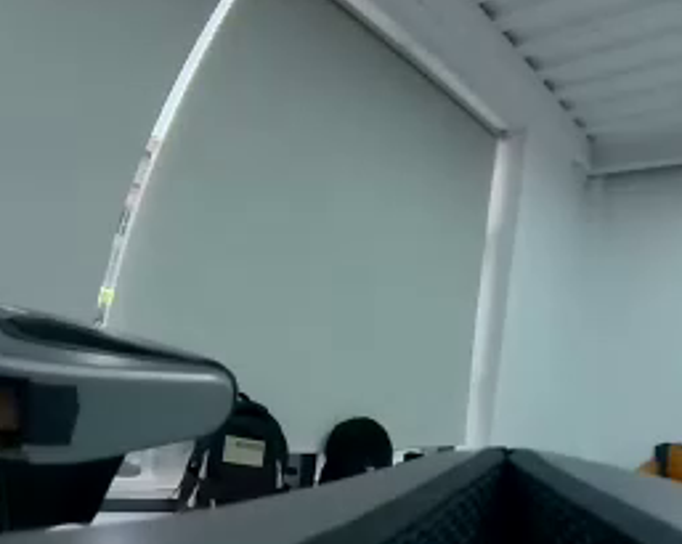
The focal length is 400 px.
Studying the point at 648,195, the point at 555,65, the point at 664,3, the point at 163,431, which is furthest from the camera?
the point at 648,195

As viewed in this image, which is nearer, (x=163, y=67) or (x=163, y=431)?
(x=163, y=431)

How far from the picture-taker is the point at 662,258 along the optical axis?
2.203 m

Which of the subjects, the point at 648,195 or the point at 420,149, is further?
the point at 648,195

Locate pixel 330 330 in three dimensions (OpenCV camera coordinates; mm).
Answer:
(-49, 245, 1744)

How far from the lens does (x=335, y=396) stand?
1.743 m

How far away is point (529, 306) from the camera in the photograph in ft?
7.391

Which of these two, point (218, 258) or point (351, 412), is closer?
point (218, 258)

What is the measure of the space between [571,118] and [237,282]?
249.3 cm

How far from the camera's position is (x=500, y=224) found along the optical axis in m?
2.289

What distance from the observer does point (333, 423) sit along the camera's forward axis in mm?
1723

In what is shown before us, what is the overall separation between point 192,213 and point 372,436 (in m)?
1.131

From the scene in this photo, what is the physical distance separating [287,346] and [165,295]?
1.608ft

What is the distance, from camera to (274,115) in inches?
64.24

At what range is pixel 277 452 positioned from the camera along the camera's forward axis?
139.4cm

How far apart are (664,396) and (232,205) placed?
2.766m

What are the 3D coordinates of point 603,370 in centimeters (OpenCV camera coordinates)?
(184.8, 76.1, 241.4)

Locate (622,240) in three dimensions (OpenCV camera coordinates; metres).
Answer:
(2.105, -0.245, 2.501)

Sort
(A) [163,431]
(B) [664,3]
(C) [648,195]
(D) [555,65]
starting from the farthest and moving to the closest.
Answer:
(C) [648,195], (D) [555,65], (B) [664,3], (A) [163,431]

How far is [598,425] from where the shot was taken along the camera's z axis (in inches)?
92.60

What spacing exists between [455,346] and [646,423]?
5.015 feet

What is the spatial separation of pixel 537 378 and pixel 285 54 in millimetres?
2274

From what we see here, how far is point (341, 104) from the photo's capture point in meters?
1.797
